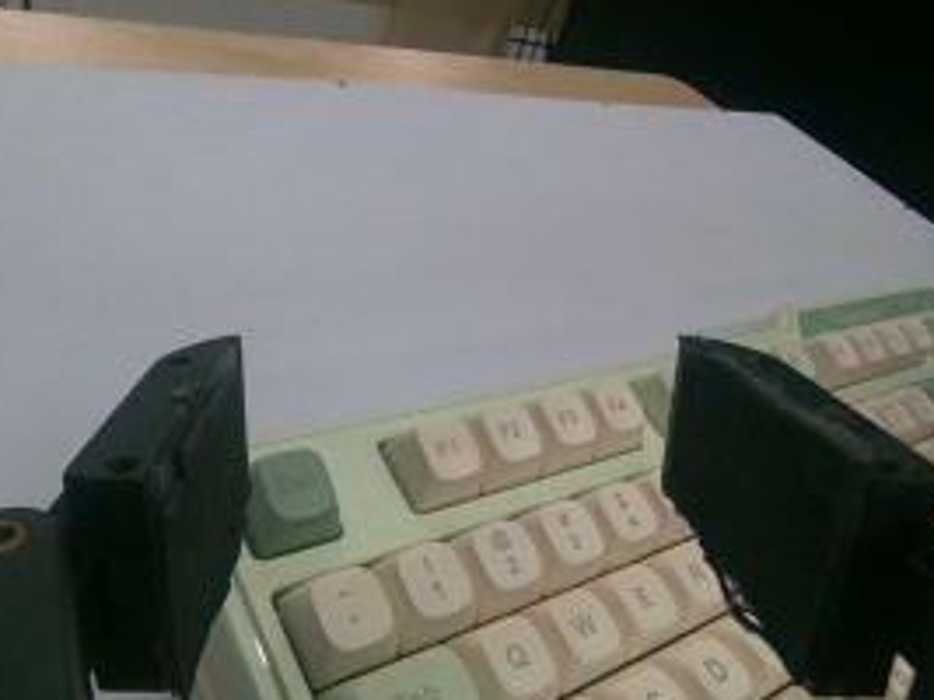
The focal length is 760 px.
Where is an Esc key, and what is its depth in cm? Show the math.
Pixel: (292, 498)
Endpoints: (275, 452), (299, 548)
Size in the image = √((299 − 275)² + (548 − 452)²) = 99 px
Physical size ≈ 1.9 cm
Distance from the camera = focal length × physical size ÷ size in the image = 760 × 1.9 ÷ 99 = 14.6 cm
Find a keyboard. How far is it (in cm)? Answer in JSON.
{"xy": [550, 607], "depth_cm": 14.9}
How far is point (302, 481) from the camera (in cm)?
14.5
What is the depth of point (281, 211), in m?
0.28
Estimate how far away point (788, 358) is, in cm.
24.1
